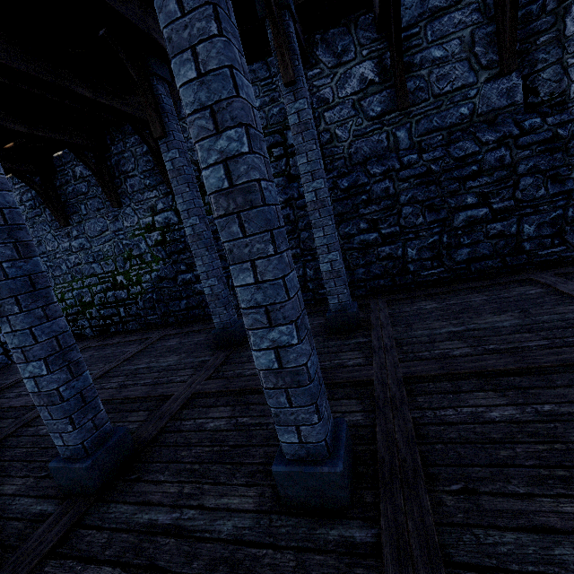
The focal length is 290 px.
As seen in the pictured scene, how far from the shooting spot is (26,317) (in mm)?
2576

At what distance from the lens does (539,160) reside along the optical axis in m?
5.54

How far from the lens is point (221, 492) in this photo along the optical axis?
251cm

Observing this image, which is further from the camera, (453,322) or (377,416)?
(453,322)

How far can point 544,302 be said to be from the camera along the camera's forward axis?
4426 millimetres

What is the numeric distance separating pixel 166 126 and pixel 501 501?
6.47 m

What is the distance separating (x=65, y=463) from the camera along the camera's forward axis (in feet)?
9.29

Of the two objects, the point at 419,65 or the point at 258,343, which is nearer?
the point at 258,343

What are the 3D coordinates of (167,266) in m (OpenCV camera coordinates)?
(-3.74, -0.63, 8.95)

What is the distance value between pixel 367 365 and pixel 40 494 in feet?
13.1

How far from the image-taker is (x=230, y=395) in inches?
161

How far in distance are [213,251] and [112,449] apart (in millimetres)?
3693

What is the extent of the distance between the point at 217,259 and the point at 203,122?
4.28 metres

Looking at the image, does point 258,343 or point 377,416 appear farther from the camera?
point 377,416

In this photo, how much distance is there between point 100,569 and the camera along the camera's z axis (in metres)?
2.12

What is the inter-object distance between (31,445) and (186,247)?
5691 mm

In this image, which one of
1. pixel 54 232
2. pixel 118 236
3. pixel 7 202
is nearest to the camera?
pixel 7 202

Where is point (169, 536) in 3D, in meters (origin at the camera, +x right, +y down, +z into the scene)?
(-0.92, 1.95, 2.24)

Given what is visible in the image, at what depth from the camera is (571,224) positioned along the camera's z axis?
5.67 meters

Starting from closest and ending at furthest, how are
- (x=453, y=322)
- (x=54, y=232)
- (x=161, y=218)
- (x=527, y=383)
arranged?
(x=527, y=383), (x=453, y=322), (x=161, y=218), (x=54, y=232)

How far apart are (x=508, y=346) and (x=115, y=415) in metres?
5.51

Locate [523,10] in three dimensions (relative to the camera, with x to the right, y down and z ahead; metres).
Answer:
(4.48, -5.25, 5.44)

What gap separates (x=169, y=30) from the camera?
5.26ft
